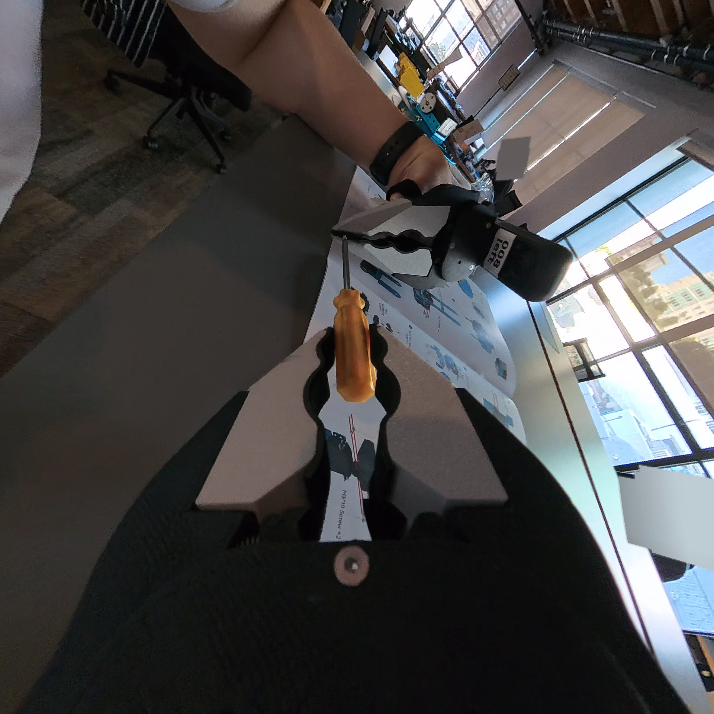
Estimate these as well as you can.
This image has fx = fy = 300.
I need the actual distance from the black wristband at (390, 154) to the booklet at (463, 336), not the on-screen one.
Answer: 21.3 cm.
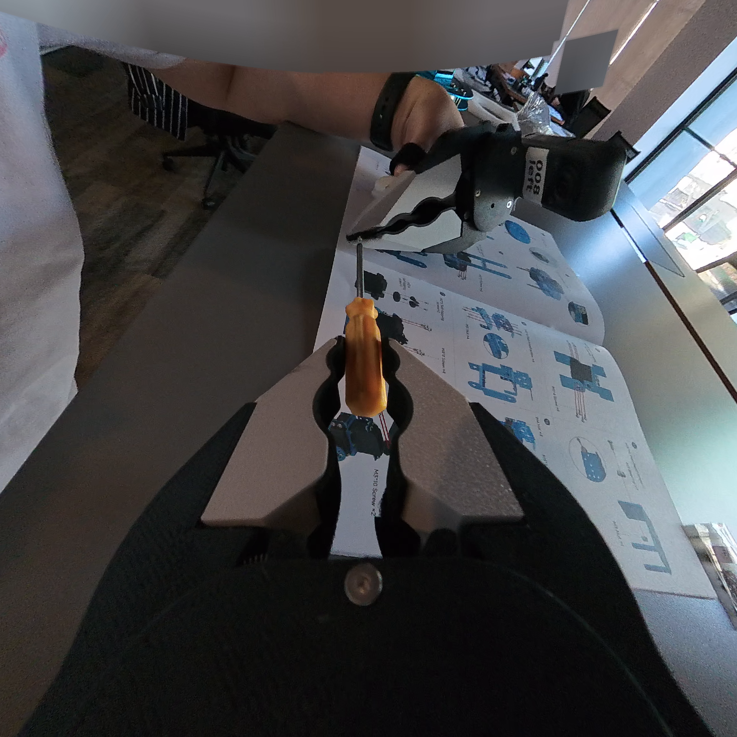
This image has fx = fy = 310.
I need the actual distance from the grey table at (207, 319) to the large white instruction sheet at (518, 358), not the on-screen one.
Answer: 22.9 cm.
